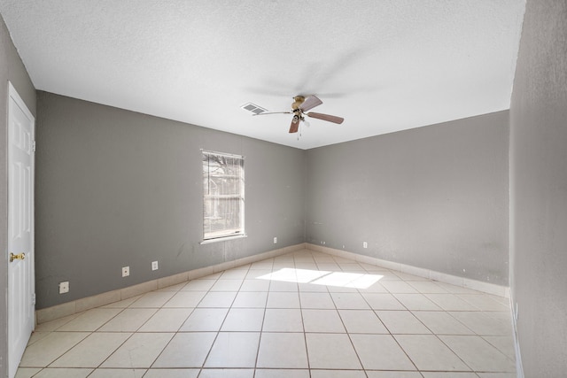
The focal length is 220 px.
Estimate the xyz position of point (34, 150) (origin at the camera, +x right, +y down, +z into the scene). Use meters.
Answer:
(-2.55, -0.39, 2.24)

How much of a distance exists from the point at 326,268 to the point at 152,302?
2727 mm

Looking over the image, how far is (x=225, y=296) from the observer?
2.90 metres

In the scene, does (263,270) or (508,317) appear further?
(263,270)

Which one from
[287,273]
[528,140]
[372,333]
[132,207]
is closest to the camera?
[528,140]

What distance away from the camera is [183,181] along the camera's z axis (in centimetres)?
345

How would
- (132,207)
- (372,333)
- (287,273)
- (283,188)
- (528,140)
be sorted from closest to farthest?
1. (528,140)
2. (372,333)
3. (132,207)
4. (287,273)
5. (283,188)

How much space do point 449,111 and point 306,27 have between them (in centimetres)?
260

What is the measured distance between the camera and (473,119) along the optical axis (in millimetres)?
3125

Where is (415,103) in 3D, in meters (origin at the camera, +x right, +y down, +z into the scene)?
(1.64, -1.07, 2.72)

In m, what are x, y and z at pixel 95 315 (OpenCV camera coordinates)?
(-2.10, 1.41, 2.44)

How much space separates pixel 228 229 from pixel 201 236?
557 mm

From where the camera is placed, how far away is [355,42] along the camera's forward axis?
1.64m

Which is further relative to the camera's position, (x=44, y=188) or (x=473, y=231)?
(x=473, y=231)

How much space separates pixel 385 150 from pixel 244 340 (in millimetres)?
3687

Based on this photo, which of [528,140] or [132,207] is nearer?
[528,140]

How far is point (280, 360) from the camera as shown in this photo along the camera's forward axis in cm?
178

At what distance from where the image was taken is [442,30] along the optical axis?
153 centimetres

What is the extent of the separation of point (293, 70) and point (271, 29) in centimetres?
51

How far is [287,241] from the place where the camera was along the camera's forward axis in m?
5.02

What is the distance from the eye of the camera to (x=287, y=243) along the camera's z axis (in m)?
5.02

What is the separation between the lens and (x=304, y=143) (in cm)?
484

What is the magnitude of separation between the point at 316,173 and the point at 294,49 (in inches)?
143
